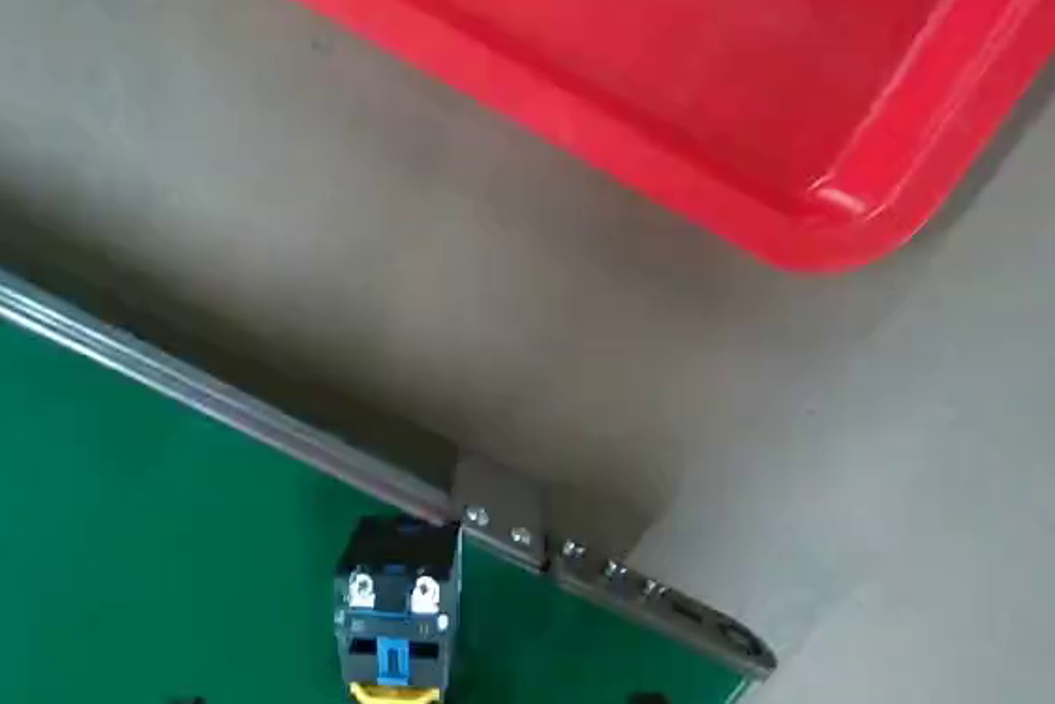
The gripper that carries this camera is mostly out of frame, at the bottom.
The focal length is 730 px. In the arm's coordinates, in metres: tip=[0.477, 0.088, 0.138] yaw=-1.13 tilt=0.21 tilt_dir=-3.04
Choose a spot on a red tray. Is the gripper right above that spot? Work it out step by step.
Red tray: pixel (806, 124)
Spot straight below the gripper: (439, 624)
Offset right in the image ≈ 0.110 m
Offset up in the image ≈ 0.127 m
Image right, in the arm's axes = (cos(yaw), sin(yaw)) = (cos(-1.13), sin(-1.13)) = (0.427, -0.904)
Image up, in the arm's axes = (-sin(yaw), cos(yaw)) = (0.904, 0.427)
Move = offset right · image right + offset up · image up = 0.110 · (0.427, -0.904) + 0.127 · (0.904, 0.427) = (0.162, -0.045) m
New position = tip + move = (0.477, 0.088) + (0.162, -0.045) = (0.639, 0.043) m
Length of the move = √(0.162² + (-0.045)²) = 0.168 m
Lined up (within 0.02 m)? 0.168 ≥ 0.02, so no
